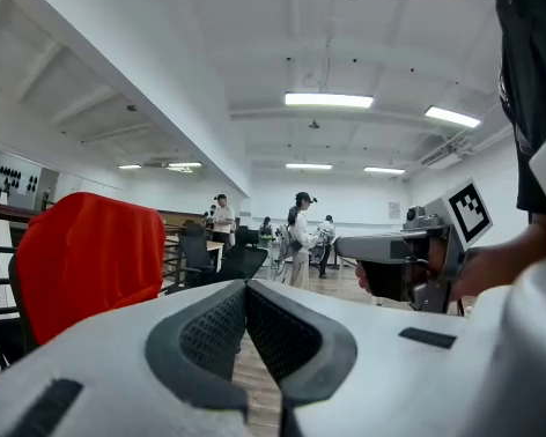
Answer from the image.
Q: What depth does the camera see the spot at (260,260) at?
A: It's roughly 169.2 centimeters from the lens.
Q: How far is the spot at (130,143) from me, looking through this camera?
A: I'd say 433.6 centimeters.
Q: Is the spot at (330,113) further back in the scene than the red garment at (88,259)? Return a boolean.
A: true
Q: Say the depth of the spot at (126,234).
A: That's 36.1 centimeters.
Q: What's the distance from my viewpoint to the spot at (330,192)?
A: Its depth is about 586.4 centimeters.
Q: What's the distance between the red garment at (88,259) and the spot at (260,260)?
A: Around 150.4 centimeters, point to point.
